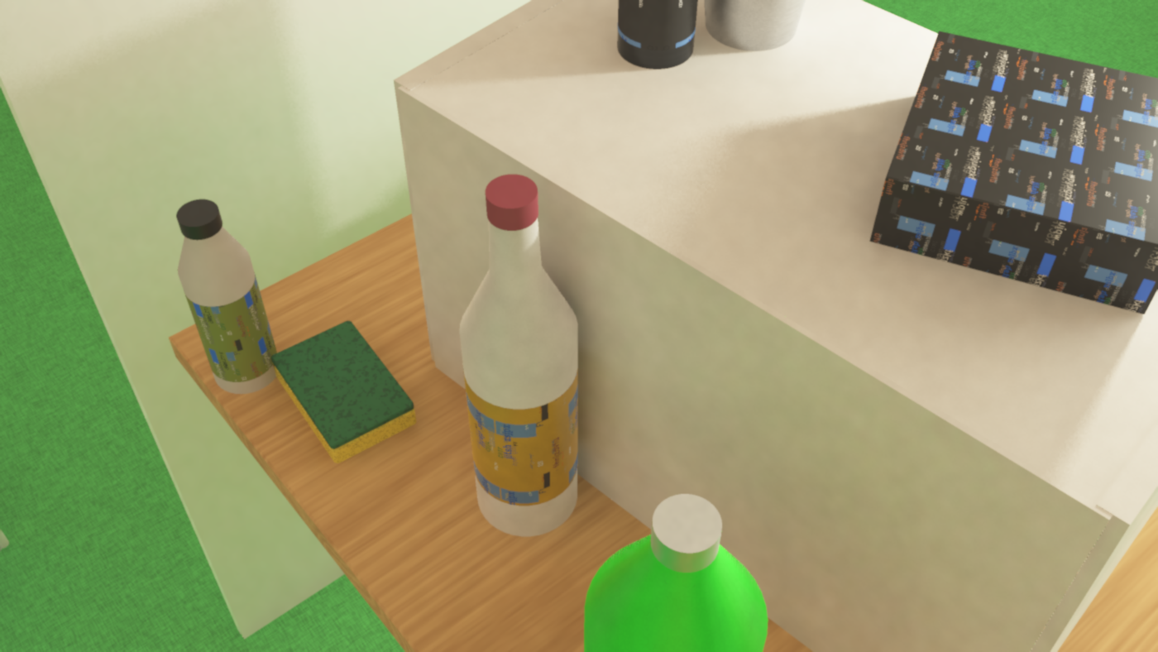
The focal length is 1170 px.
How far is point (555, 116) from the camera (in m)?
0.746
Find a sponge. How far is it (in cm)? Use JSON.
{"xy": [343, 390], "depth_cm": 92.2}
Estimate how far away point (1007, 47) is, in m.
0.714
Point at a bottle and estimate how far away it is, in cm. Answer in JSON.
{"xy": [224, 300], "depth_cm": 87.4}
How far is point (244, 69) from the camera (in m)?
1.130
